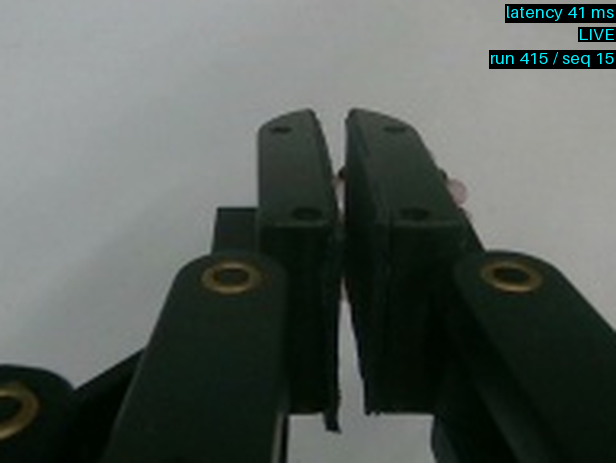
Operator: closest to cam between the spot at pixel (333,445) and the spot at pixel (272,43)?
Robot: spot at pixel (333,445)
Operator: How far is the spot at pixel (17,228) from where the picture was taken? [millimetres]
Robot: 164
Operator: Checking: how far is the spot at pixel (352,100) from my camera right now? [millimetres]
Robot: 172
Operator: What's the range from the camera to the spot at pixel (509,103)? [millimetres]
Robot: 172
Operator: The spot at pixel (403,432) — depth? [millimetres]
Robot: 153
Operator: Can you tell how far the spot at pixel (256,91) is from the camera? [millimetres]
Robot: 172
